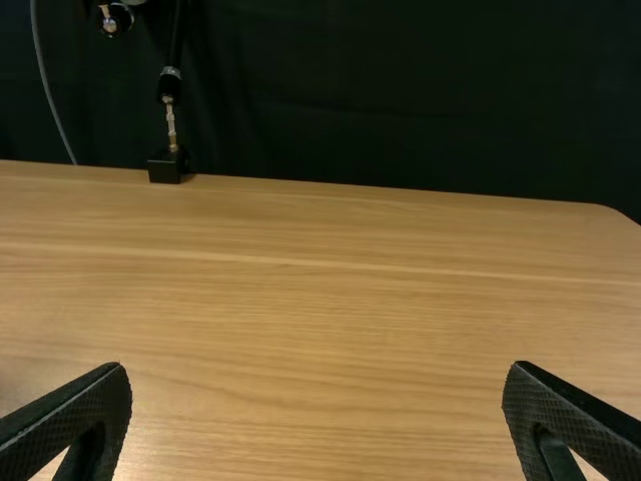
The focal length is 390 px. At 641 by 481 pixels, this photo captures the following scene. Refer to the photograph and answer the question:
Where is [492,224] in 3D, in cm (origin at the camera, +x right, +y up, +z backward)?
(24.4, 2.4, -53.0)

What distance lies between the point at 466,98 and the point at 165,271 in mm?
553

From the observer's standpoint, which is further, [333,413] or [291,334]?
[291,334]

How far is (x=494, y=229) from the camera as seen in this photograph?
519mm

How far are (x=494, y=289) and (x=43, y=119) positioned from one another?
30.37 inches

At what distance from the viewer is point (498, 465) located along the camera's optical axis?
0.239 meters

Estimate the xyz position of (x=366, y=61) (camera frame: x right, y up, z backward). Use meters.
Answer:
(0.084, 0.294, -0.630)

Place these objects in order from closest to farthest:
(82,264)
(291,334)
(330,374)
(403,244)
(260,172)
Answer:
(330,374), (291,334), (82,264), (403,244), (260,172)

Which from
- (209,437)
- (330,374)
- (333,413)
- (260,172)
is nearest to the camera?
(209,437)

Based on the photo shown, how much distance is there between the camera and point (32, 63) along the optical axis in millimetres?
638

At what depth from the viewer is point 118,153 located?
71.1 cm

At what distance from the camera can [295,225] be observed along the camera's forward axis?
1.606ft

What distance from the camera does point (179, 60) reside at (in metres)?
0.588

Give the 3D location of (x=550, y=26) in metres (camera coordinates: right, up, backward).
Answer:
(0.365, 0.334, -0.595)

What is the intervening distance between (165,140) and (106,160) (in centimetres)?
12.5

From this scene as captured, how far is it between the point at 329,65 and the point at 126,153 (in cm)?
39.7

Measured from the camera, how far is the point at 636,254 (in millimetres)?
487

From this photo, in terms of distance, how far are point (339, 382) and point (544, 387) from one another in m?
0.223

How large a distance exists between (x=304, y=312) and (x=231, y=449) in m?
0.138

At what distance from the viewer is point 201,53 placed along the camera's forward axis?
0.633 metres

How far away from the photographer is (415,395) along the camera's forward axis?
0.919 feet

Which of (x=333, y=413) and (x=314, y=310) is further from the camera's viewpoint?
(x=314, y=310)

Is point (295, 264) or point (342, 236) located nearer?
point (295, 264)
